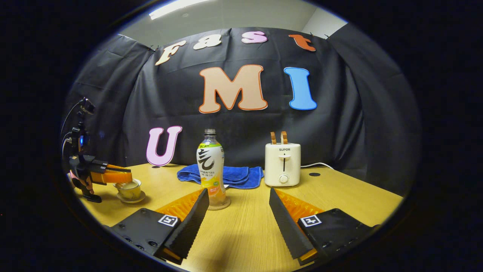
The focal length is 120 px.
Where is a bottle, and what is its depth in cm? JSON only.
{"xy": [210, 166], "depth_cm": 24.5}
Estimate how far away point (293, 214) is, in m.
0.08
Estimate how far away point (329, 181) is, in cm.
33.4
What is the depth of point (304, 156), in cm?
56.2
